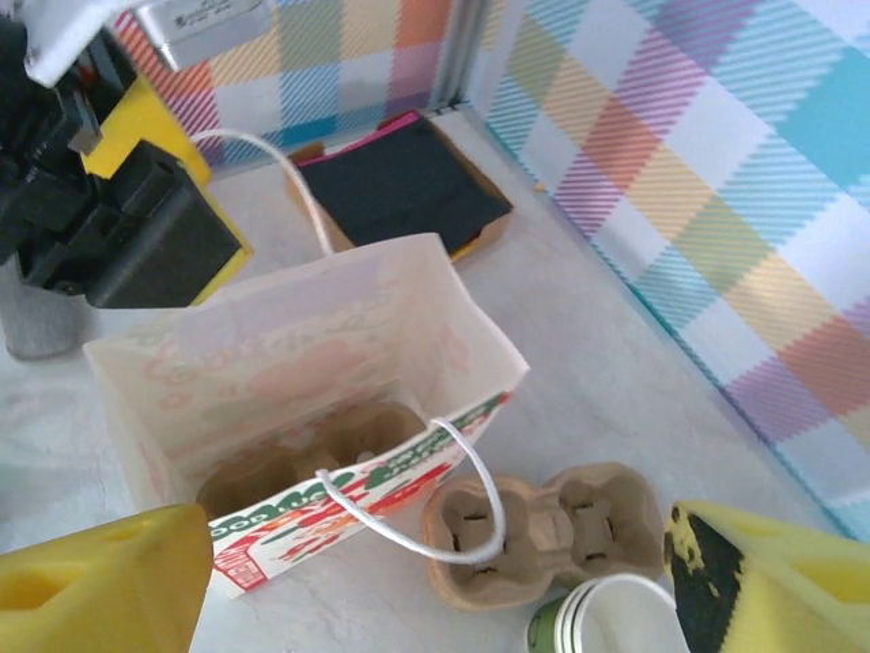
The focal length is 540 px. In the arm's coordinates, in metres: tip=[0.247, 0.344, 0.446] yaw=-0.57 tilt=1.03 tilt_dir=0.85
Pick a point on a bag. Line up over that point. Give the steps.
Bag: pixel (231, 377)
Where the gripper would land: (315, 632)
Error right in the picture: about -0.081 m
Error up in the picture: about 0.148 m
Picture right, in the arm's axes = (cos(yaw), sin(yaw)) = (cos(-0.57), sin(-0.57)) = (0.842, -0.540)
Picture up, in the arm's axes = (-sin(yaw), cos(yaw)) = (0.540, 0.842)
Move = error right * picture right + error up * picture up = -0.081 * (0.842, -0.540) + 0.148 * (0.540, 0.842) = (0.012, 0.168) m
New position = tip + move = (0.247, 0.344) + (0.012, 0.168) = (0.259, 0.512) m
Length of the move = sqrt(0.012^2 + 0.168^2) = 0.168 m
Lined up before moving (within 0.02 m)? 0.168 >= 0.02, so no
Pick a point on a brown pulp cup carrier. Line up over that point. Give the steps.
Brown pulp cup carrier: pixel (363, 431)
Where the gripper would land: (315, 632)
Error right in the picture: about 0.028 m
Error up in the picture: about 0.170 m
Picture right, in the arm's axes = (cos(yaw), sin(yaw)) = (cos(-0.57), sin(-0.57)) = (0.842, -0.540)
Picture up, in the arm's axes = (-sin(yaw), cos(yaw)) = (0.540, 0.842)
Move = error right * picture right + error up * picture up = 0.028 * (0.842, -0.540) + 0.170 * (0.540, 0.842) = (0.115, 0.128) m
New position = tip + move = (0.247, 0.344) + (0.115, 0.128) = (0.362, 0.472) m
Length of the move = sqrt(0.115^2 + 0.128^2) = 0.172 m
Lined up before moving (within 0.02 m)? 0.172 >= 0.02, so no
